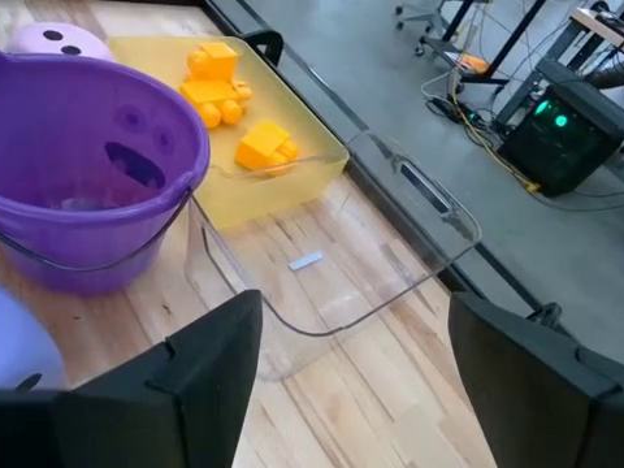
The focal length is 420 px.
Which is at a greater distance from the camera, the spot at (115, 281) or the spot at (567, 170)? The spot at (567, 170)
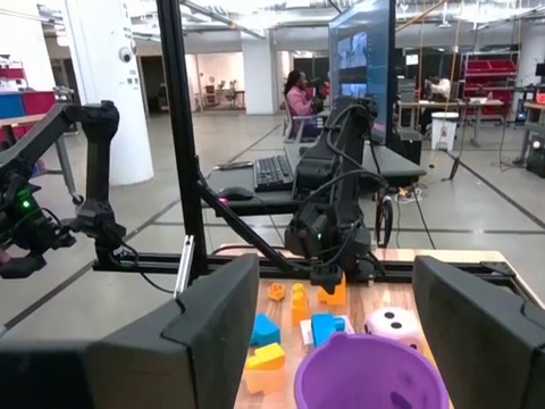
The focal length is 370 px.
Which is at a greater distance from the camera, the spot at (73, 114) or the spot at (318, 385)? The spot at (73, 114)
